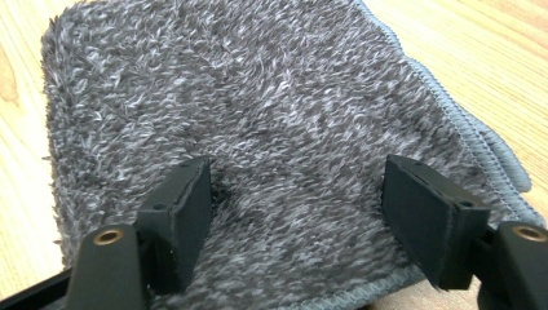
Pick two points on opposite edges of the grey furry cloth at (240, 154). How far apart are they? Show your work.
Actual span ≈ 15.2 cm
Edge pixels: (52, 154), (511, 154)
Apparent span = 511 − 52 = 459 px
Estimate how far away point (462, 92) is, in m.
0.137
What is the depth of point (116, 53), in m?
0.122
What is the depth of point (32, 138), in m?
0.124
